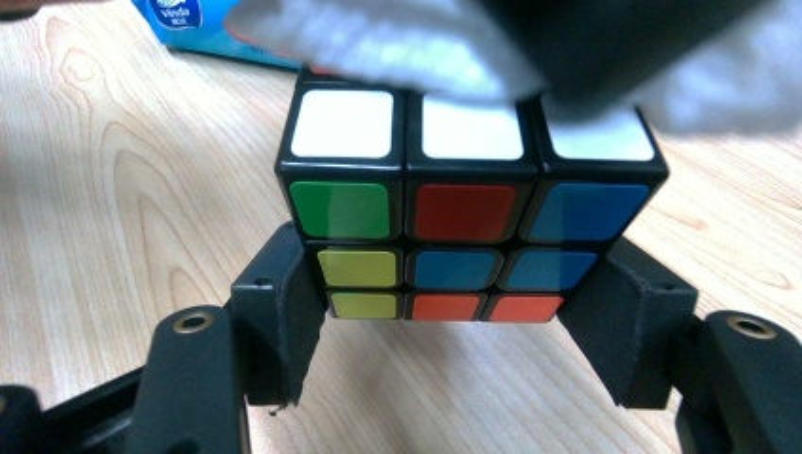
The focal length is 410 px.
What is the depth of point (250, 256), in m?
0.175
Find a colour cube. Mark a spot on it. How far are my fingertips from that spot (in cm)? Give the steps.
Where the fingertips would meet: pixel (432, 250), depth: about 11.2 cm
Colour cube: pixel (464, 203), depth: about 6.1 cm
Ahead = object depth - fingertip depth = 6.1 - 11.2 = -5.1 cm
Right of the fingertips: about 0.1 cm
Down from the fingertips: about -1.0 cm
Total distance = sqrt(ahead^2 + right^2 + down^2) = sqrt((-5.1)^2 + 0.1^2 + (-1.0)^2) = 5.2 cm
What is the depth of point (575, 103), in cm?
6.1
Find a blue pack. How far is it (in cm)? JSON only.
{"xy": [184, 21], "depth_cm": 25.0}
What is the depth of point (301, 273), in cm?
7.4
